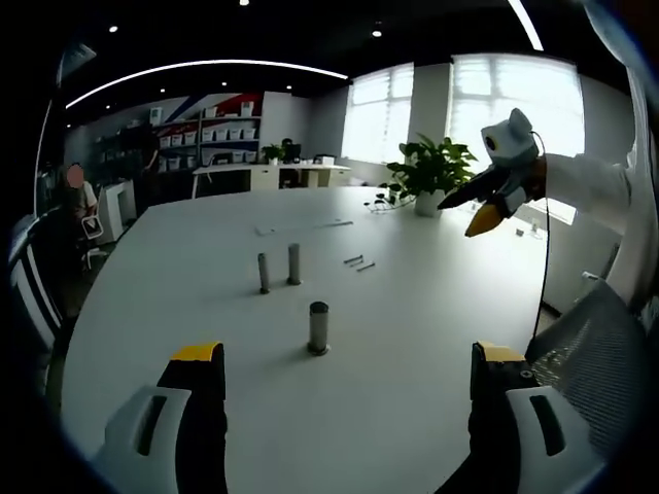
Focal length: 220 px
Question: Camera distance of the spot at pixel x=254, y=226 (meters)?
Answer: 0.571 m

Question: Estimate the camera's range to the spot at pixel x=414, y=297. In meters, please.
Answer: 0.349 m

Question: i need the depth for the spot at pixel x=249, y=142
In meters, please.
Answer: 4.538 m

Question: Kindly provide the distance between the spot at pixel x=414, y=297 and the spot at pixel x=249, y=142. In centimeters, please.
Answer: 557.3 cm

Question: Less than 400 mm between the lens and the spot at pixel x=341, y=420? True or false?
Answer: true

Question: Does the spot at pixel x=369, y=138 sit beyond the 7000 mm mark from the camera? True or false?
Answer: false

